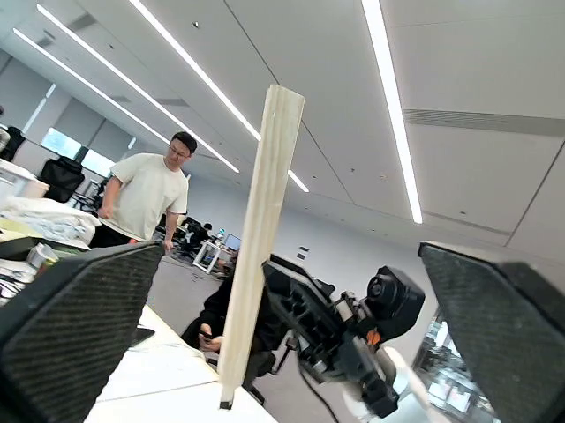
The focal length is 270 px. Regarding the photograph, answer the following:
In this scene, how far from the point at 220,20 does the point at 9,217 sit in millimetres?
2332

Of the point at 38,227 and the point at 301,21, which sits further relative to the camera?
the point at 301,21

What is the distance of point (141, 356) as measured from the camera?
732 mm

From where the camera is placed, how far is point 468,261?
0.224 ft

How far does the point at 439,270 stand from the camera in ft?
0.27

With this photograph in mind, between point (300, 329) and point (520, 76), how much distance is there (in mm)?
2392

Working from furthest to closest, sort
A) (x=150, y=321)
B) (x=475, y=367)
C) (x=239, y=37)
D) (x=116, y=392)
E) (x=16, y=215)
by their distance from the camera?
1. (x=239, y=37)
2. (x=16, y=215)
3. (x=150, y=321)
4. (x=116, y=392)
5. (x=475, y=367)

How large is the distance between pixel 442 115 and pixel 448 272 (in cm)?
273.6

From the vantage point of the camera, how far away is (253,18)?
226.2 centimetres

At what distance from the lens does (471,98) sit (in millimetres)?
2027

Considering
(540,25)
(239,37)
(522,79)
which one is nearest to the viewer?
(540,25)

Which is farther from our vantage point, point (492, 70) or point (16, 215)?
point (492, 70)

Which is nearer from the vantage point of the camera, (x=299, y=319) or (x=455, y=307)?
(x=455, y=307)

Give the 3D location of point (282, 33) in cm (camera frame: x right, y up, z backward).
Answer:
(-5.4, 168.9, -227.8)

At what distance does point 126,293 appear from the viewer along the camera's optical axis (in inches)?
2.91

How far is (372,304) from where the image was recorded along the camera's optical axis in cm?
24.2

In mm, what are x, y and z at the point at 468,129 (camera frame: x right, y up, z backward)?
(1545, 872, -2300)

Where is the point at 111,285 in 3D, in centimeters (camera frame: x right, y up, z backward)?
(-4.4, -1.4, -6.6)

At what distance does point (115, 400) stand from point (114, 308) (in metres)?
0.65

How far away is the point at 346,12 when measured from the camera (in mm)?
1890

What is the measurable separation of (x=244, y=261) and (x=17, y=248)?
1082mm

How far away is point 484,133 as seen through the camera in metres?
2.25

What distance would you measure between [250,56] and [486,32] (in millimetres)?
2002
